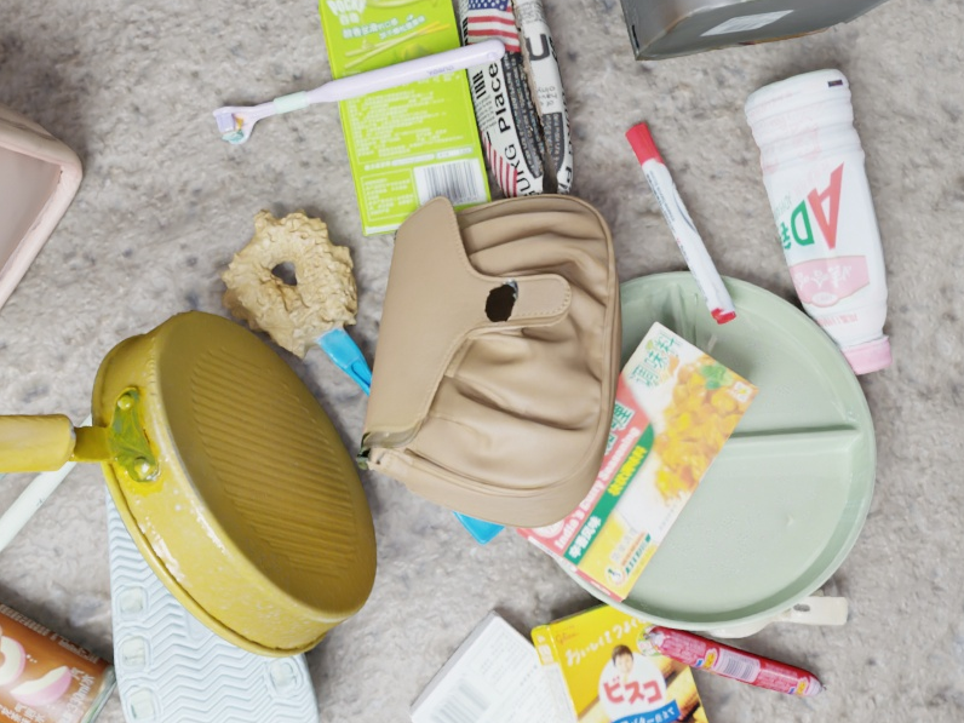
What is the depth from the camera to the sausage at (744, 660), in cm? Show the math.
Opposite edges: (645, 635), (821, 692)
Physical span parallel to the image plane ≈ 11.8 cm
Span in the image = sqrt((821 - 645)^2 + (692 - 635)^2) = 185 px
Focal length ≈ 1110 px
Depth = focal length * physical span / span in the image = 1110 * 11.8 / 185 = 70.8 cm
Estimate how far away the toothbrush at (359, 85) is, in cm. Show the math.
Opposite edges: (217, 127), (504, 53)
Physical span parallel to the image plane ≈ 18.5 cm
Span in the image = sqrt((504 - 217)^2 + (127 - 53)^2) = 296 px
Depth = focal length * physical span / span in the image = 1110 * 18.5 / 296 = 69.4 cm
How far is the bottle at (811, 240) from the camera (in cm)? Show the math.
Opposite edges: (791, 77), (865, 373)
Physical span parallel to the image plane ≈ 20.2 cm
Span in the image = sqrt((865 - 791)^2 + (373 - 77)^2) = 305 px
Depth = focal length * physical span / span in the image = 1110 * 20.2 / 305 = 73.5 cm
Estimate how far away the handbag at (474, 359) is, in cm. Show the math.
Opposite edges: (512, 197), (510, 527)
Physical span parallel to the image plane ≈ 19.5 cm
Span in the image = sqrt((512 - 510)^2 + (527 - 197)^2) = 330 px
Depth = focal length * physical span / span in the image = 1110 * 19.5 / 330 = 65.6 cm
